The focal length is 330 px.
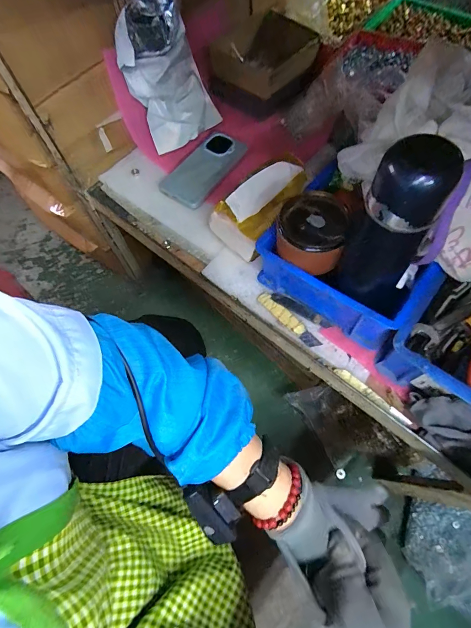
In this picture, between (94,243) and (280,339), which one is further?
(94,243)

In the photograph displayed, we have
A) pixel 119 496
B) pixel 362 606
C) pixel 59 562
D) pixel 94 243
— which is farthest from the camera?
pixel 94 243

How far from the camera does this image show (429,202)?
0.861ft

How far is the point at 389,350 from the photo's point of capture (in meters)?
0.417

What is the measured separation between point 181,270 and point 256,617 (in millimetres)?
646

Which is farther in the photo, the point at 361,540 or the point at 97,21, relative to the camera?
the point at 97,21

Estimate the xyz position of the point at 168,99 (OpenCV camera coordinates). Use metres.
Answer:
(-0.110, -0.353, 0.538)

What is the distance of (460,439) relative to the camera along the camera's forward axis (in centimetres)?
36.1

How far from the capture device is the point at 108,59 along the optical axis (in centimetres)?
49.5

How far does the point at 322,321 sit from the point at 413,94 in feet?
0.882

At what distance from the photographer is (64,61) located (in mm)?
462

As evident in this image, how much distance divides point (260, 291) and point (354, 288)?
0.468 ft

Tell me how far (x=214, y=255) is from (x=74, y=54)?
0.347 meters

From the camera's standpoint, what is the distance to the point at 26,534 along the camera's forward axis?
0.664 feet

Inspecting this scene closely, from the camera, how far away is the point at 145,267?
822 mm

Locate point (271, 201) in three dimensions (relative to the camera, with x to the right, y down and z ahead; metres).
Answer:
(0.053, -0.164, 0.478)

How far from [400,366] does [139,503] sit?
390 millimetres

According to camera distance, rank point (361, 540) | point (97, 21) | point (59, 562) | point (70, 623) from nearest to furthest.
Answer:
point (70, 623), point (59, 562), point (361, 540), point (97, 21)

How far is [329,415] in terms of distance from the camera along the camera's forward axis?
27.80 inches

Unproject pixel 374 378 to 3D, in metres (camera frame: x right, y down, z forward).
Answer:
(0.184, 0.084, 0.431)

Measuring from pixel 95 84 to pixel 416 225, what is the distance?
0.524 metres

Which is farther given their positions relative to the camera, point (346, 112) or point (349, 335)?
point (346, 112)

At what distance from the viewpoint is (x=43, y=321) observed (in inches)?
8.63
